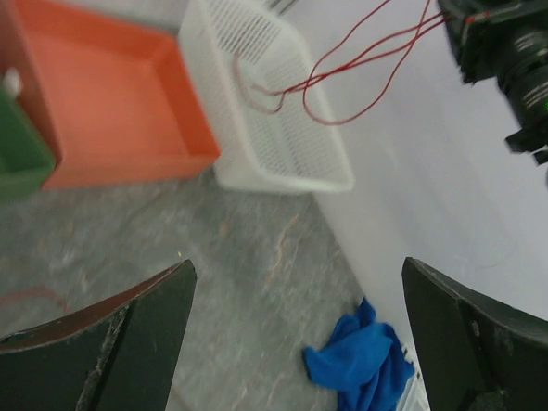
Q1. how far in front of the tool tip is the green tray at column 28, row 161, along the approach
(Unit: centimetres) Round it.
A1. 15

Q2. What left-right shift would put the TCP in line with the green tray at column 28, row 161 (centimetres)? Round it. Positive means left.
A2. +23

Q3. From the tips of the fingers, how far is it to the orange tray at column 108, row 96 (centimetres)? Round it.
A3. 41

